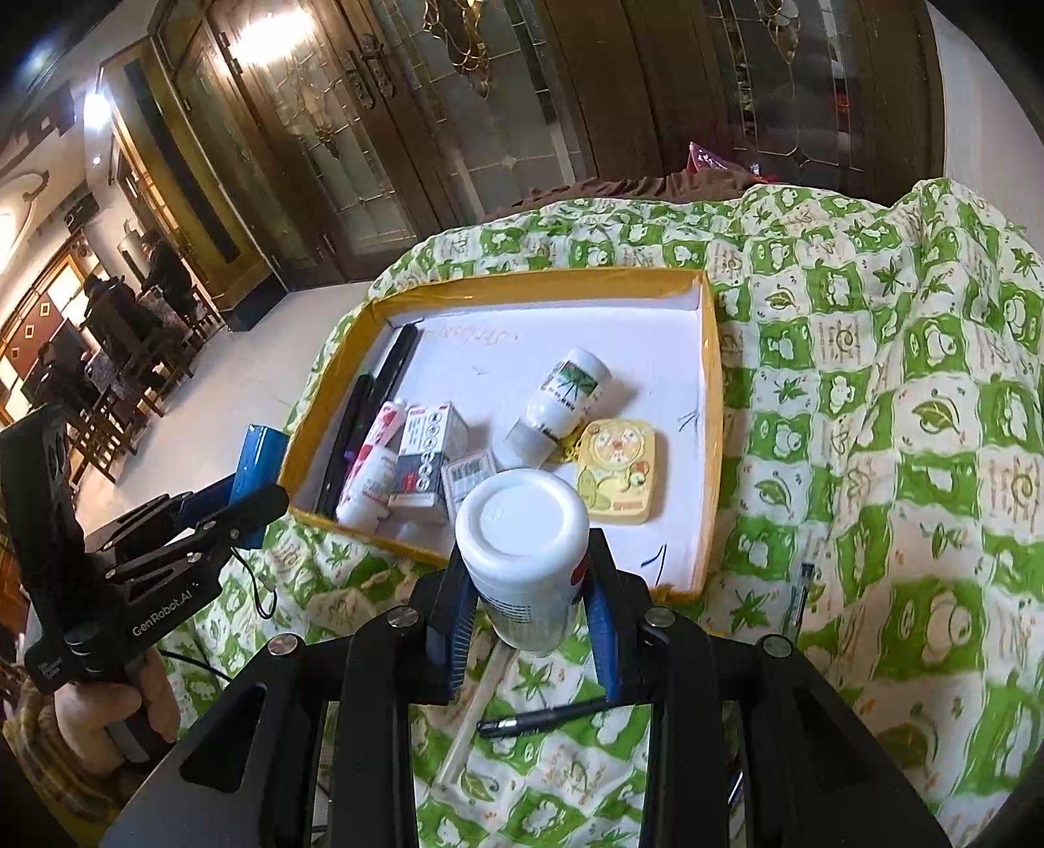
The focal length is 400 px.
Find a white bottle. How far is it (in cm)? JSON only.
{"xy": [571, 390], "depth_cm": 24.0}
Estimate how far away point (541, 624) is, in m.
0.100
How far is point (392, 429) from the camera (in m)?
0.300
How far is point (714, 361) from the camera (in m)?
0.225
